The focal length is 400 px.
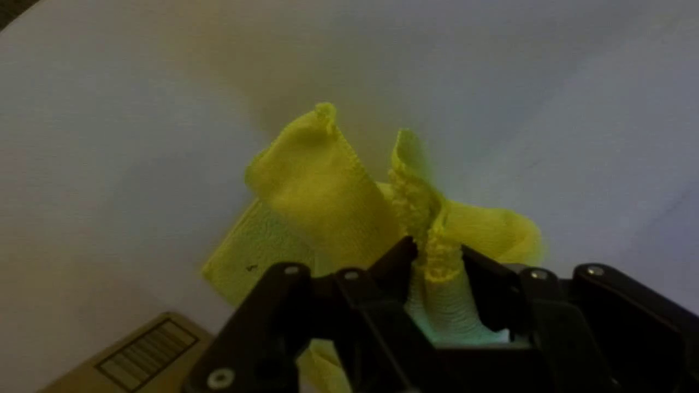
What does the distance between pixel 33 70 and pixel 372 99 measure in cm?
33.9

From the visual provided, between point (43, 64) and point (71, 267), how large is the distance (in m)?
0.204

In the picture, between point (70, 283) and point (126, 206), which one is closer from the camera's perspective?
point (126, 206)

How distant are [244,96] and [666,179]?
11.23 inches

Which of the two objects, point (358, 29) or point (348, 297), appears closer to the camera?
point (348, 297)

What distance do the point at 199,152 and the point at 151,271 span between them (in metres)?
0.134

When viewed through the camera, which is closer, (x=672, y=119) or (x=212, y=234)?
(x=672, y=119)

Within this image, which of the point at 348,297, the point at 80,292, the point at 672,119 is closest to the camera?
the point at 348,297

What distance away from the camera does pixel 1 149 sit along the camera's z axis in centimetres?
42.0

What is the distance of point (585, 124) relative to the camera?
0.786 feet

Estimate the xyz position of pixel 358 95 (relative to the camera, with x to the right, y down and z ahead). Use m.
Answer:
(0.005, -0.072, 0.281)

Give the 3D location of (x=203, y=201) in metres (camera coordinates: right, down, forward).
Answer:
(-0.129, 0.002, 0.348)

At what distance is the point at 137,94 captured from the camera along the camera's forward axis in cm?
34.7

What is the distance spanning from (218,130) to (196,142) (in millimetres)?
25

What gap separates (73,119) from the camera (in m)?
0.379

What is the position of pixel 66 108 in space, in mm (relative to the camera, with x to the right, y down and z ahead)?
(-270, -85, 379)

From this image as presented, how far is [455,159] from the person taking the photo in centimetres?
26.8

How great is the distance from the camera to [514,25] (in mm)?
240

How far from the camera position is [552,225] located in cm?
25.7

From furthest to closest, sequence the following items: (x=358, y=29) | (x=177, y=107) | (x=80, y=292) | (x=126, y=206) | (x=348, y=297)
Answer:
(x=80, y=292) → (x=126, y=206) → (x=177, y=107) → (x=358, y=29) → (x=348, y=297)

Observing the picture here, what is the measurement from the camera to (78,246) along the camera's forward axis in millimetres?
412

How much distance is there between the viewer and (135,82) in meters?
0.345

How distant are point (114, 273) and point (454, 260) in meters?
0.382
